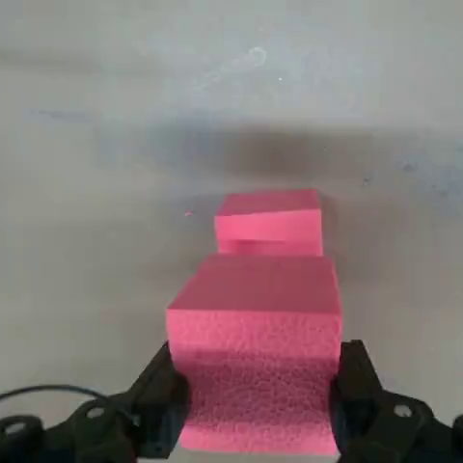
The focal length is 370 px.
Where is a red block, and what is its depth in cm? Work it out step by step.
Position in the image: (254, 322)
Edge pixels: (172, 352), (339, 356)
Apparent size = sqrt((339 - 172)**2 + (356 - 352)**2) = 167 px
Physical size ~ 5.4 cm
Distance from the camera = focal length * physical size / apparent size = 370 * 5.4 / 167 = 12.0 cm
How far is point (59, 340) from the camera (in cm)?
30.6
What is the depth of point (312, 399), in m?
0.124
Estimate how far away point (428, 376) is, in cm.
32.6
